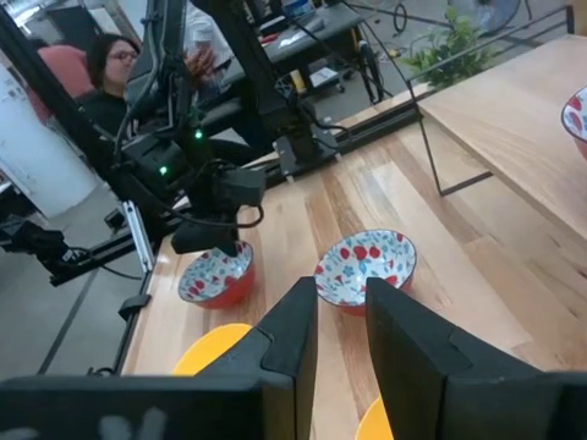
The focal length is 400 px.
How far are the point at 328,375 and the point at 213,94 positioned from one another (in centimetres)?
110.3

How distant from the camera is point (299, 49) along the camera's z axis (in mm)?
1172

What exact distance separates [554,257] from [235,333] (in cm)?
36.2

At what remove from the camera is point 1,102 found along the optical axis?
360.5cm

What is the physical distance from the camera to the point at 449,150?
654mm

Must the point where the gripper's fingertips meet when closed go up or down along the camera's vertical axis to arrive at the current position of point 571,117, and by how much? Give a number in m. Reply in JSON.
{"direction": "up", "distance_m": 0.086}

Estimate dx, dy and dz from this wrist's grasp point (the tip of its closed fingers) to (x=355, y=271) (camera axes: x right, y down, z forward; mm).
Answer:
(65, 46, 386)

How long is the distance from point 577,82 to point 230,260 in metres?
0.48

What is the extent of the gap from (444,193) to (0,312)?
364.7 cm

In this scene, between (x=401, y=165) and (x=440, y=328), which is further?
(x=401, y=165)

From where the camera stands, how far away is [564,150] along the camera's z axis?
1.017ft

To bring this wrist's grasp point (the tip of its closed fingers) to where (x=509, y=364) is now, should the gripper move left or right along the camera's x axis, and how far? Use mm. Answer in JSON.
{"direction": "right", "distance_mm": 21}

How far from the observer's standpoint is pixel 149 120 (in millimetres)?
479

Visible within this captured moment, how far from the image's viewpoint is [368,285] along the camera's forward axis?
0.332 feet

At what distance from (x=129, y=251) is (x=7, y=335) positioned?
258.7 centimetres

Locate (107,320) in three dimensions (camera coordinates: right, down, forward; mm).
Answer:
(-1118, 607, 2389)

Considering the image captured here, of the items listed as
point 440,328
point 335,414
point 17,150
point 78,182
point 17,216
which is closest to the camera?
point 440,328

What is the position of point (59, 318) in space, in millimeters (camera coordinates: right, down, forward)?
(-1560, 657, 2653)

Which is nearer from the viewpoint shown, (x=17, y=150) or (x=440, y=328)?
(x=440, y=328)

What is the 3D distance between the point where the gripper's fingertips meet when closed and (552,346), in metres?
0.33

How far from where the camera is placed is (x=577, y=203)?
0.862 feet

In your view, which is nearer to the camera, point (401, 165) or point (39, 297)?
point (401, 165)

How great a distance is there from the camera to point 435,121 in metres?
0.45

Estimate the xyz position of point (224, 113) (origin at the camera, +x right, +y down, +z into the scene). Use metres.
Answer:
(-0.216, -0.336, 1.253)

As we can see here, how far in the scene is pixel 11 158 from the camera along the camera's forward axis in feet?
12.27

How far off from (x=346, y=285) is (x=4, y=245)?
0.72 metres

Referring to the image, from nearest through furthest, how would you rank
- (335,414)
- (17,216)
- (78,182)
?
1. (335,414)
2. (17,216)
3. (78,182)
